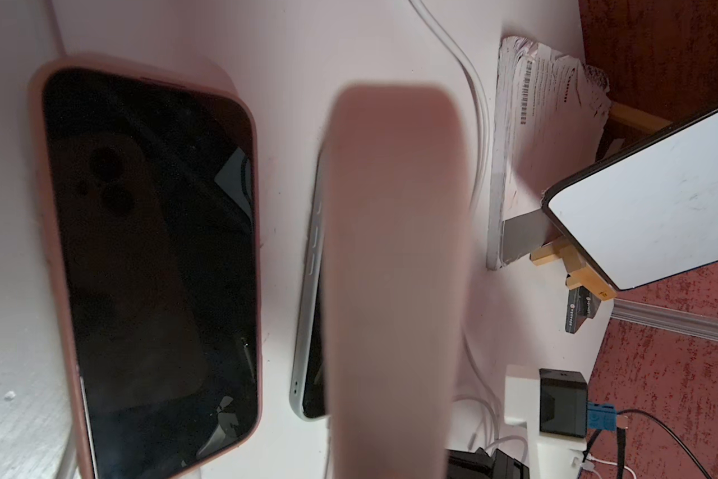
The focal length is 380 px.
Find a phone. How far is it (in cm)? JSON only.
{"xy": [146, 142], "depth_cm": 13.2}
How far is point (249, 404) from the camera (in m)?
0.184
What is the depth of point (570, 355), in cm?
64.8
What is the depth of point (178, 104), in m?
0.137
